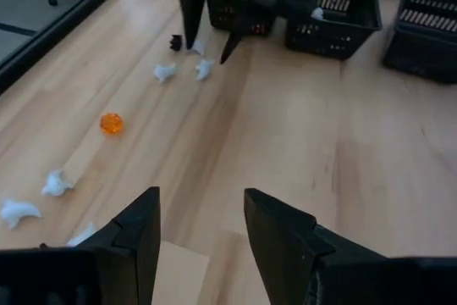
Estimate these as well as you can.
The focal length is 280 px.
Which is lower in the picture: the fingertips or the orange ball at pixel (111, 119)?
The fingertips are lower in the picture.
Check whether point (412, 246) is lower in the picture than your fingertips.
Yes.
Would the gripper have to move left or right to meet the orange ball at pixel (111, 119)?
Should be left.
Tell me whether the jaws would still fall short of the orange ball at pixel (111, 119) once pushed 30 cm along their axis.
No
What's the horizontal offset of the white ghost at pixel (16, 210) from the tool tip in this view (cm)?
For the white ghost at pixel (16, 210): 15.7 cm left.
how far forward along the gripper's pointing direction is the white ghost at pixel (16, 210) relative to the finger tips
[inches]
About 4.1 in.
